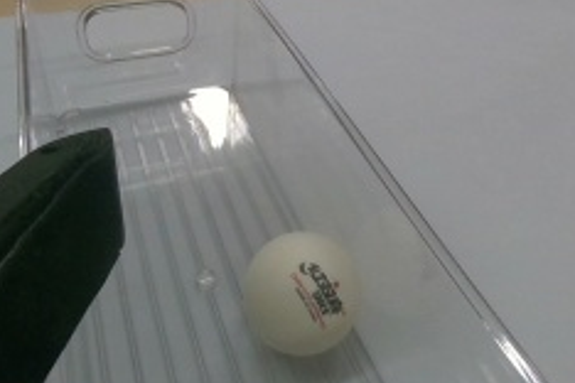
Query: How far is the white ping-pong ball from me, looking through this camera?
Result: 167 millimetres
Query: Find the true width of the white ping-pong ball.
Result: 38 millimetres
